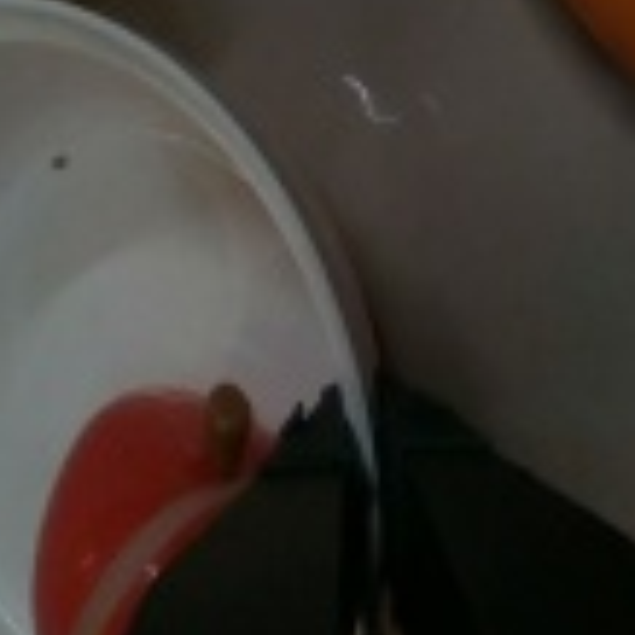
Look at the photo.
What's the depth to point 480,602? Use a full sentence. The depth of point 480,602 is 82mm.
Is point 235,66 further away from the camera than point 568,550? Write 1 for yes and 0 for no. 1
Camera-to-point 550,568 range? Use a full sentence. The distance between the lens and point 550,568 is 86mm.
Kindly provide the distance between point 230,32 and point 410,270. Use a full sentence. The straight-line distance between point 230,32 and point 410,270 is 60mm.
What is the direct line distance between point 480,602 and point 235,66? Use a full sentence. Taking depth into account, point 480,602 and point 235,66 are 151mm apart.
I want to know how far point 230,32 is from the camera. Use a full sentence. The distance from the camera to point 230,32 is 216mm.
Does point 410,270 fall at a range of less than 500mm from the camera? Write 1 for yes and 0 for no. 1
